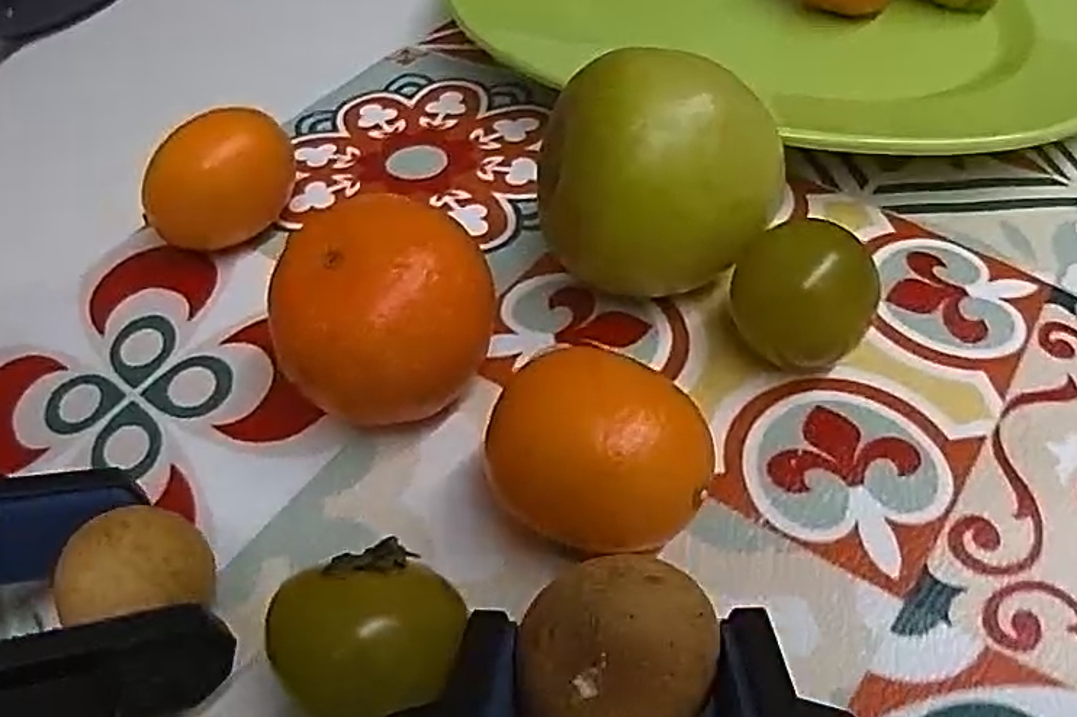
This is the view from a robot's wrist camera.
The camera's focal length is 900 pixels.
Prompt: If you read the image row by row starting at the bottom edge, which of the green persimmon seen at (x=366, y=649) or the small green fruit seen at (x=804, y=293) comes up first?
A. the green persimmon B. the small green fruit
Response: A. the green persimmon

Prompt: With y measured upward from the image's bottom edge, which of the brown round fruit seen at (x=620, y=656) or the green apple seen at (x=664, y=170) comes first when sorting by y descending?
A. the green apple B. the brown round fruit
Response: A. the green apple

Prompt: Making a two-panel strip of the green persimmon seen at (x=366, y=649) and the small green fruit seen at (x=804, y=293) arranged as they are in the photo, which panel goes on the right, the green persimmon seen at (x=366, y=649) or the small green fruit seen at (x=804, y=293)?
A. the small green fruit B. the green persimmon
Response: A. the small green fruit

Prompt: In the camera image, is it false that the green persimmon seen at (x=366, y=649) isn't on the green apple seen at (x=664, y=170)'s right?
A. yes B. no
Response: B. no

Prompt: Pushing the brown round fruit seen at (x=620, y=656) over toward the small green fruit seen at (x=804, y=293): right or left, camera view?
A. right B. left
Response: A. right

